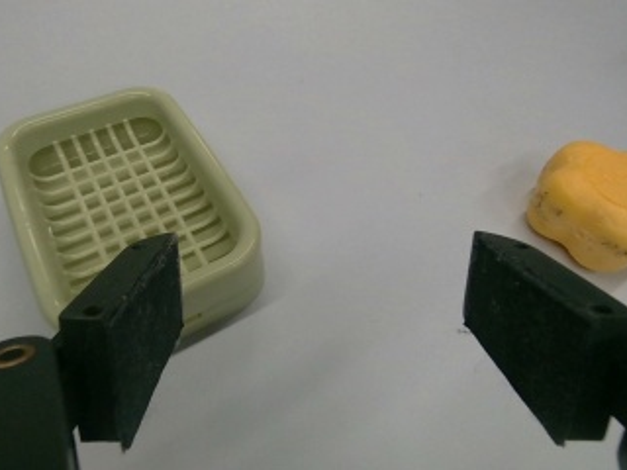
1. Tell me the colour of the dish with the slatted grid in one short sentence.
The dish is pale green.
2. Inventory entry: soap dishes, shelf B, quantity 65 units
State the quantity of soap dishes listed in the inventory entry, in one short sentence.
The entry lists 65 units of soap dishes.
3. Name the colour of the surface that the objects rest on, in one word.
White
4. Depth comparison between the flower-shaped soap near x=610, y=206 and pixel x=298, y=380: which is farther?
flower-shaped soap near x=610, y=206
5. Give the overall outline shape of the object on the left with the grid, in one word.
Rectangular
6. When you look at this picture and think about how far things are from the camera, which would you say is nearer, pixel x=616, y=351 or the soap dish near x=130, y=206?
pixel x=616, y=351
7. Am I right that pixel x=622, y=386 is closer to the camera than pixel x=467, y=61, or not?
yes
8. Which of pixel x=40, y=220 and pixel x=457, y=275 is at the front, depth-wise?
pixel x=40, y=220
